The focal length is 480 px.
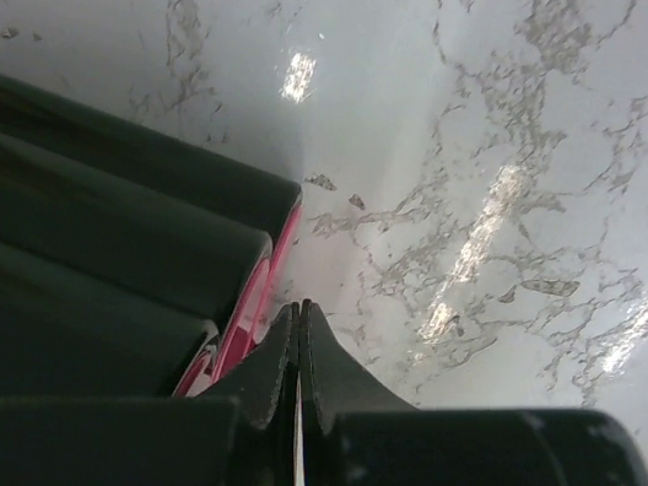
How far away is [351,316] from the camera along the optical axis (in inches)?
10.60

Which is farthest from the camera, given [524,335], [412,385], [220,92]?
[412,385]

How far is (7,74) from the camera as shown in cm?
24.5

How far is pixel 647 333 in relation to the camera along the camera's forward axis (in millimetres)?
246

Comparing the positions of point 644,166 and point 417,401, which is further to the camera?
point 417,401

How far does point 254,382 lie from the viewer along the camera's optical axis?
0.284 ft

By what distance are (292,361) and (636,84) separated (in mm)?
195

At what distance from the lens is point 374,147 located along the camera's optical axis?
9.11 inches

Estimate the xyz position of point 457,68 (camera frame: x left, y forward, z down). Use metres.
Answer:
(-0.058, 0.213, -0.076)

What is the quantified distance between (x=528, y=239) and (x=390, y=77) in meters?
0.102

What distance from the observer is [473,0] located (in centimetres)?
20.2

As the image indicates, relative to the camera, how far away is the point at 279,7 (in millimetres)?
214

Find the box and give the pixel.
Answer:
[65, 242]

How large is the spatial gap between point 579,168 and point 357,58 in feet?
0.367

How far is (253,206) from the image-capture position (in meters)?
0.200

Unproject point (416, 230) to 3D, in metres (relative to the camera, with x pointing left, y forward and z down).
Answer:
(-0.046, 0.244, -0.006)

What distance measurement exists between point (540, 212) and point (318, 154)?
0.359 feet

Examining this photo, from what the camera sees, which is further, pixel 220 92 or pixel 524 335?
pixel 524 335
